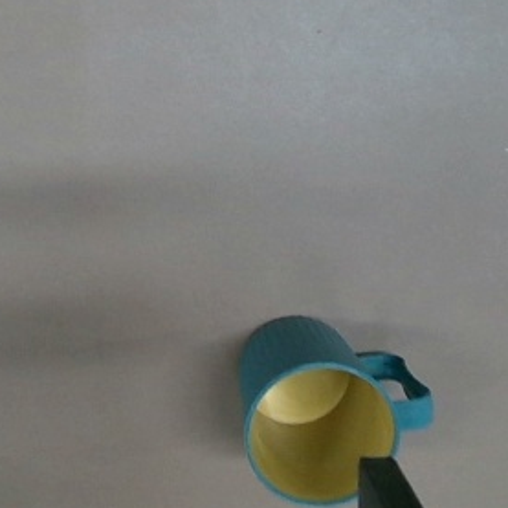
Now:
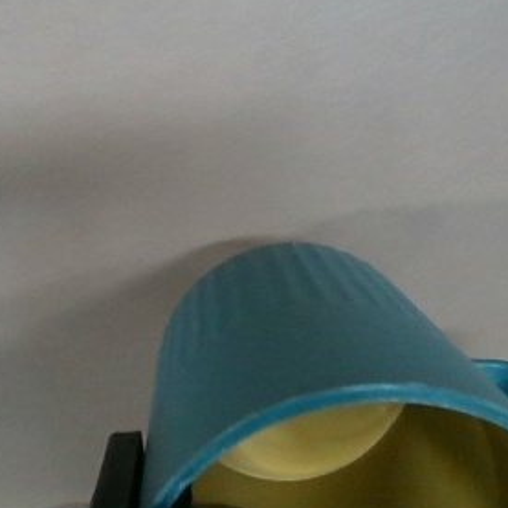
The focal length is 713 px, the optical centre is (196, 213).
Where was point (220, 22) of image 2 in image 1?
[223, 243]
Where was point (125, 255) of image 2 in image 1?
[157, 341]
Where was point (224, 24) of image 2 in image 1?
[224, 244]
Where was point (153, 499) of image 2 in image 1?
on the gripper
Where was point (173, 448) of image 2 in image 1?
on the gripper
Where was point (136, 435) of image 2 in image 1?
on the gripper
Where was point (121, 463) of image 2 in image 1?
on the gripper
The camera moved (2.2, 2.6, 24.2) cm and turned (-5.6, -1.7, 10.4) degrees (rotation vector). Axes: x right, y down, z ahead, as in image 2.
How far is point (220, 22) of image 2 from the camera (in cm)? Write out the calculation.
In image 1: (223, 243)
Lens distortion: small
Without the rotation = (223, 243) rotated by (5.6, 1.7, -10.4) degrees = (243, 166)
Disparity in y = 166 - 22 = 144 px
Pixels from centre = 166 - 213 = -47 px
Depth = (focal length * move down - pixels from centre * move ahead) / disparity = (713 * 2.6 - (-47) * 24.2) / 144 = (1853.8 - (-1137.4)) / 144 = 2991.2 / 144 = 20.8 cm
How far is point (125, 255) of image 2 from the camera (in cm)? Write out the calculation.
In image 1: (157, 341)
Lens distortion: small
Without the rotation = (157, 341) rotated by (5.6, 1.7, -10.4) degrees = (196, 273)
Disparity in x = 196 - 125 = 71 px
Pixels from centre = 196 - 196 = 0 px
Depth = (focal length * move right - pixels from centre * move ahead) / disparity = (713 * 2.2 - 0 * 24.2) / 71 = (1568.6 - 0) / 71 = 1568.6 / 71 = 22.1 cm
